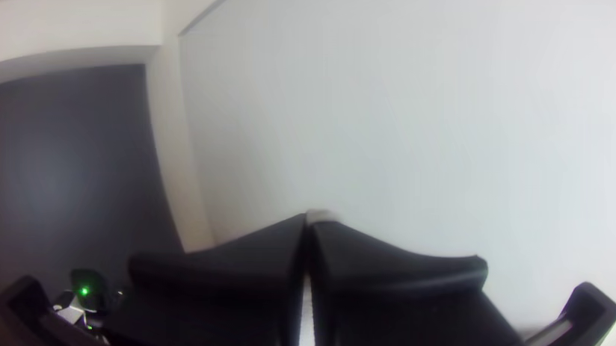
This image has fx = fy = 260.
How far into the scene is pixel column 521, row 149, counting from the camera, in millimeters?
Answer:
about 429mm
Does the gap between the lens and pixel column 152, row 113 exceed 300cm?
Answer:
no
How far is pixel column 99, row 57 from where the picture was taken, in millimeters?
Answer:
about 1051mm
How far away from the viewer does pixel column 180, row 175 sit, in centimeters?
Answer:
about 138cm
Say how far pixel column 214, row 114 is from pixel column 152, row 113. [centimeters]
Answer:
about 84cm
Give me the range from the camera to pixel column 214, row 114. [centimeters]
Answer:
about 103cm
